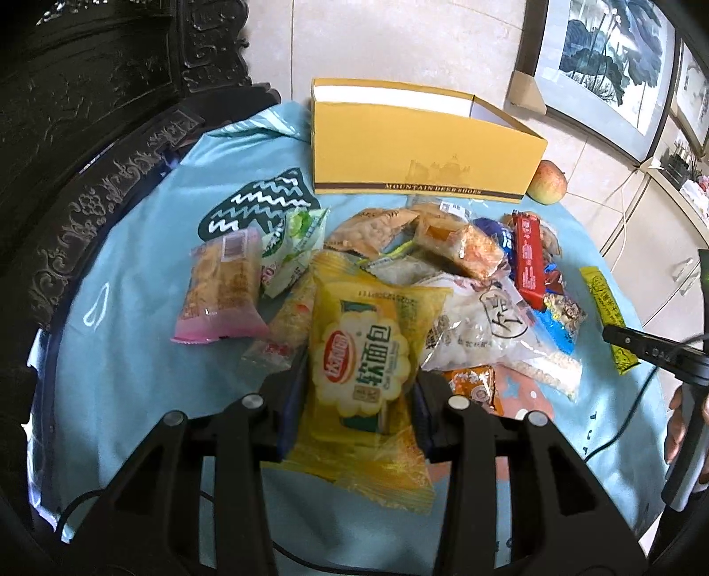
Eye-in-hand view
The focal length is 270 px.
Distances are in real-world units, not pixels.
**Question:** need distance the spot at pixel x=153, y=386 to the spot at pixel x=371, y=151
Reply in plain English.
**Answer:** Taking depth into account, the spot at pixel x=153, y=386 and the spot at pixel x=371, y=151 are 31.8 cm apart.

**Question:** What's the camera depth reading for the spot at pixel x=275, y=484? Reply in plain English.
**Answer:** From the look of it, the spot at pixel x=275, y=484 is 13.1 cm from the camera.

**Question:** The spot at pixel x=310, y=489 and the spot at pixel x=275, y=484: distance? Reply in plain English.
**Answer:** The estimated distance from the spot at pixel x=275, y=484 to the spot at pixel x=310, y=489 is 2.2 cm.

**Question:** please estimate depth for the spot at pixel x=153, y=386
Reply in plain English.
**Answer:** The z-distance from the camera to the spot at pixel x=153, y=386 is 15.7 cm.

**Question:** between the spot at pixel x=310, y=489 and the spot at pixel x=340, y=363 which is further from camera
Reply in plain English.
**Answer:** Between the spot at pixel x=340, y=363 and the spot at pixel x=310, y=489, the one that lies farther from the camera is the spot at pixel x=310, y=489.

